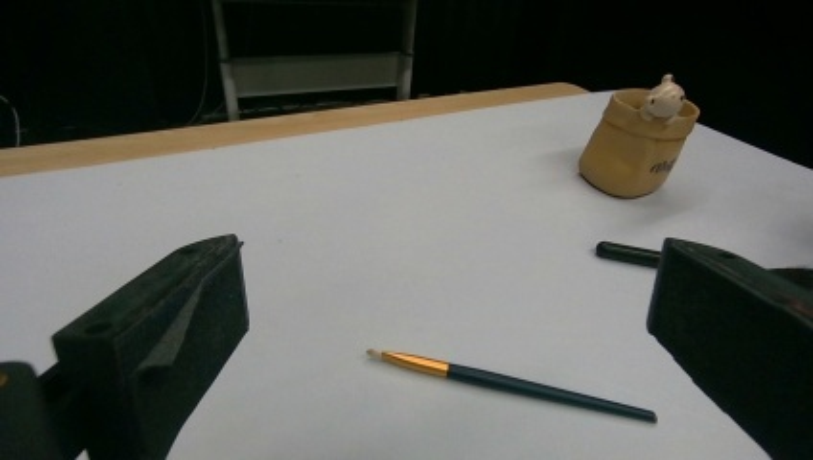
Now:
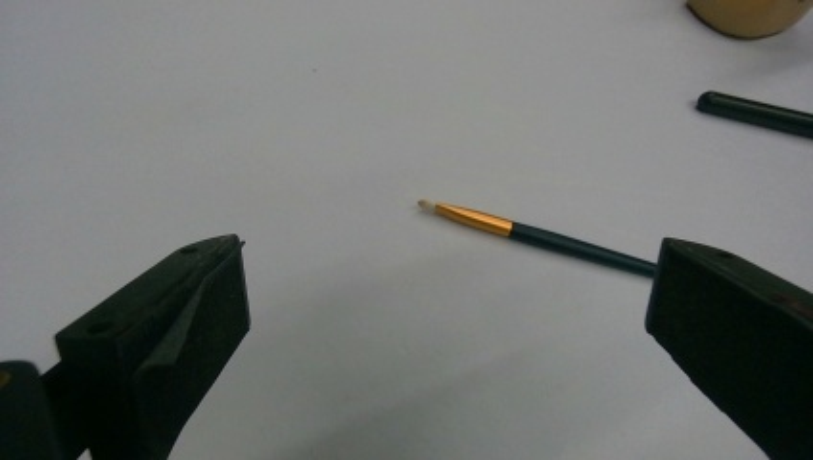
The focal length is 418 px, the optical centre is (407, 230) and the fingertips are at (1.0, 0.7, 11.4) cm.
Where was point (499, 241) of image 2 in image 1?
[438, 381]
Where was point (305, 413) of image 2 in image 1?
out of view
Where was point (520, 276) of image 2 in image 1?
[458, 414]
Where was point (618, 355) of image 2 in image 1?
out of view
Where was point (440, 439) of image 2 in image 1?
out of view
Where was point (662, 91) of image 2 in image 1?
[567, 242]
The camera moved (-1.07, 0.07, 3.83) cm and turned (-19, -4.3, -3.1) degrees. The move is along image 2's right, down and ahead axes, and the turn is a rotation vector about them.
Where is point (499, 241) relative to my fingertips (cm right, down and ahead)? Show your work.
In image 1: (438, 381)
Lens distortion: small
Corrected for the turn = (438, 381) rotated by (19, 4.3, 3.1) degrees = (463, 239)
Shift in x = 463 − 499 = -36 px
Pixels from centre = 463 − 407 = 56 px
Depth = (focal length × move right − pixels from centre × move ahead) ÷ shift = (418 × (-1.07) − 56 × 3.83) ÷ (-36) = (-447.26 − 214.48) ÷ (-36) = -661.74 ÷ (-36) = 18.4 cm
Right of the camera = (x − centre x) × depth ÷ focal length = (499 − 407) × 18.4 ÷ 418 = 4.0 cm
Down from the camera = (y − centre y) × depth ÷ focal length = (241 − 230) × 18.4 ÷ 418 = 0.5 cm
From the fingertips = (right, down, depth) − fingertips = (4.0, 0.5, 18.4) − (1.0, 0.7, 11.4) = (3.0, -0.2, 7.0) cm
Between the fingers? no
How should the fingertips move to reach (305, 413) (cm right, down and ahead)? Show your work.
In image 1: out of view, so can't triangulate
Depth ≈ 14.4 cm
Right of the camera = (x − centre x) × depth ÷ focal length = (305 − 407) × 14.4 ÷ 418 = -3.5 cm
Down from the camera = (y − centre y) × depth ÷ focal length = (413 − 230) × 14.4 ÷ 418 = 6.3 cm
From the fingertips = (right, down, depth) − fingertips = (-3.5, 6.3, 14.4) − (1.0, 0.7, 11.4) = (-4.5, 5.6, 3.0) cm
Between the fingers? no
